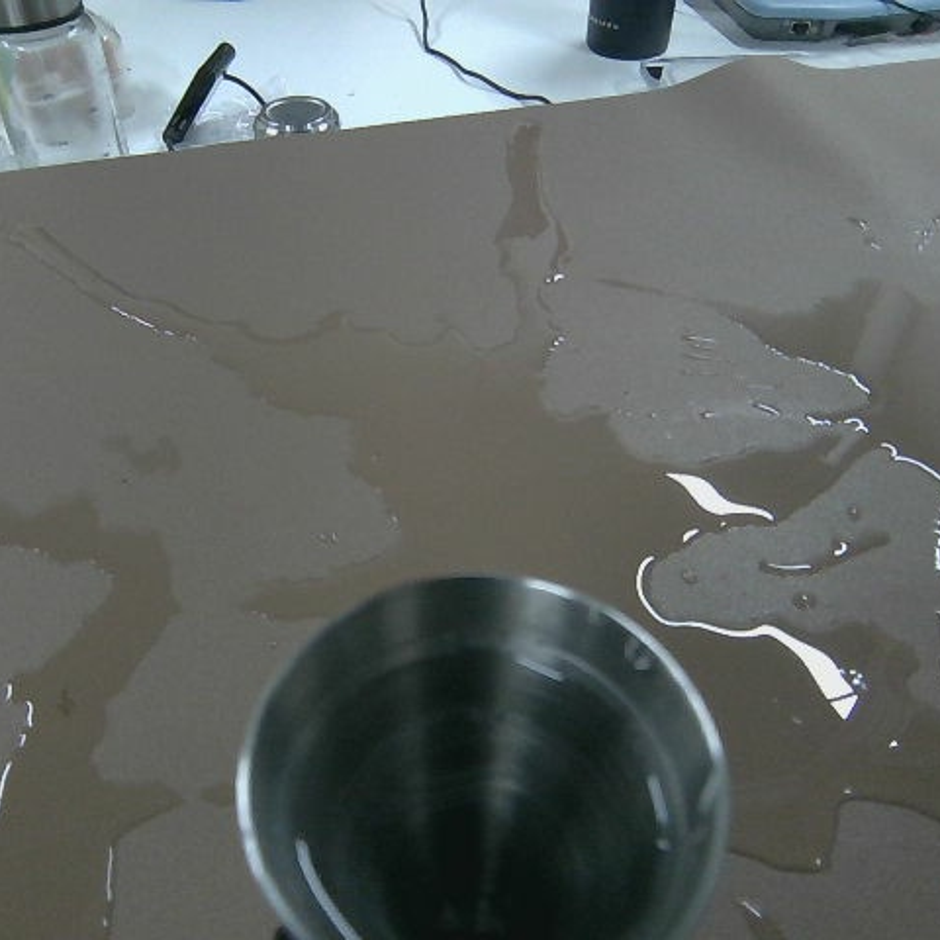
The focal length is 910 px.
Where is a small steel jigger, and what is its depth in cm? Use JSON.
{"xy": [482, 774], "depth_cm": 11.8}
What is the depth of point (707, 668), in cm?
23.0
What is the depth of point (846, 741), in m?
0.21
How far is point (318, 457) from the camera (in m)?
0.29
